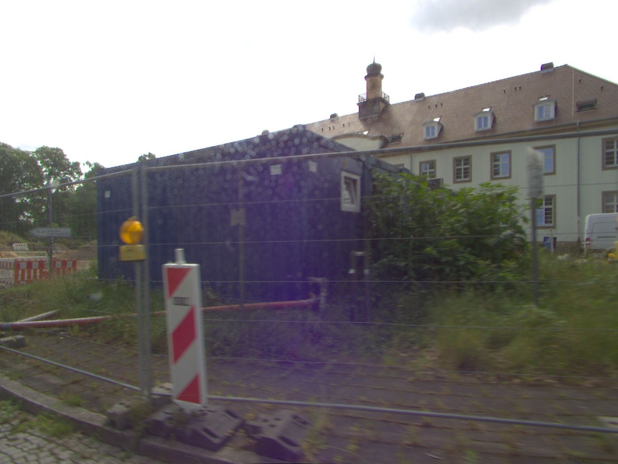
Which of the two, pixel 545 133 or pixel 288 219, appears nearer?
pixel 545 133

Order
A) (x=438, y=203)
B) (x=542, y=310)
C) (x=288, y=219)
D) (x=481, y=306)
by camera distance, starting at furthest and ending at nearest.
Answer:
(x=438, y=203)
(x=288, y=219)
(x=481, y=306)
(x=542, y=310)

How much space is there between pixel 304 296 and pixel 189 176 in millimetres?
3323

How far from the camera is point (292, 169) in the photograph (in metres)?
5.89

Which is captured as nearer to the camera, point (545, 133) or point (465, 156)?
point (545, 133)

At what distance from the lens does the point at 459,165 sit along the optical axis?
34.4m

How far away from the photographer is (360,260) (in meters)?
7.46

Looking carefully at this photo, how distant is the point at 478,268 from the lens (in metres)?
6.25

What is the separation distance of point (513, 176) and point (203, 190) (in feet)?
102

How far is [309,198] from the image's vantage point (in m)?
6.04

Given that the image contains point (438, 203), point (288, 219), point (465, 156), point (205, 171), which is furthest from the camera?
point (465, 156)

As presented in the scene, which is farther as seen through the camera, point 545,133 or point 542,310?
point 542,310

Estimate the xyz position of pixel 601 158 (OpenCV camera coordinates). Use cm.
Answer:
(2110, -509, 2887)

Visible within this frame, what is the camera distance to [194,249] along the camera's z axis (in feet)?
23.5

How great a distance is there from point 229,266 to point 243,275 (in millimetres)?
1425

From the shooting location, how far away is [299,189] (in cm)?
577

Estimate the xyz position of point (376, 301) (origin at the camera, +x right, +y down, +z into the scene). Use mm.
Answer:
(1086, 1088, 6263)

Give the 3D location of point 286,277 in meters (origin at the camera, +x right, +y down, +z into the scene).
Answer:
(-0.36, 0.69, 5.99)

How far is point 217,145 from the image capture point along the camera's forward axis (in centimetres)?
681

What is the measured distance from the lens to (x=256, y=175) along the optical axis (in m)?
6.32

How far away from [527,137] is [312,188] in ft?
12.3

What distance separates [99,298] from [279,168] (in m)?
3.88

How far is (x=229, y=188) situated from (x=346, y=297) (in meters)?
2.71
